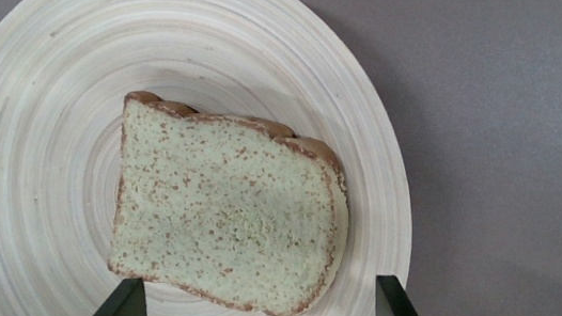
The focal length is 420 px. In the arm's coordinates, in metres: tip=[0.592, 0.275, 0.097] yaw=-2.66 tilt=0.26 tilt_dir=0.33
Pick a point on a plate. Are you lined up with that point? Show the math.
Plate: at (189, 28)
Going straight down, the gripper lands at: (295, 239)
Gap right in the image ≈ -0.062 m
Gap up in the image ≈ 0.116 m
Image right, in the arm's axes = (cos(yaw), sin(yaw)) = (cos(-2.66), sin(-2.66)) = (-0.886, -0.463)
Image up, in the arm's axes = (-sin(yaw), cos(yaw)) = (0.463, -0.886)
Move = gap right · image right + gap up · image up = -0.062 · (-0.886, -0.463) + 0.116 · (0.463, -0.886) = (0.109, -0.074) m
Goal = tip + move = (0.592, 0.275) + (0.109, -0.074) = (0.701, 0.201) m
Length of the move = √(0.109² + (-0.074)²) = 0.132 m
Lined up (within 0.02 m)? 0.132 ≥ 0.02, so no
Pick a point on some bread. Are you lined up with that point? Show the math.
Bread: at (232, 215)
Going straight down, the gripper lands at: (295, 239)
Gap right in the image ≈ -0.038 m
Gap up in the image ≈ 0.010 m
Image right, in the arm's axes = (cos(yaw), sin(yaw)) = (cos(-2.66), sin(-2.66)) = (-0.886, -0.463)
Image up, in the arm's axes = (-sin(yaw), cos(yaw)) = (0.463, -0.886)
Move = gap right · image right + gap up · image up = -0.038 · (-0.886, -0.463) + 0.010 · (0.463, -0.886) = (0.038, 0.009) m
Goal = tip + move = (0.592, 0.275) + (0.038, 0.009) = (0.630, 0.284) m
Length of the move = √(0.038² + 0.009²) = 0.039 m
Lined up (within 0.02 m)? 0.039 ≥ 0.02, so no
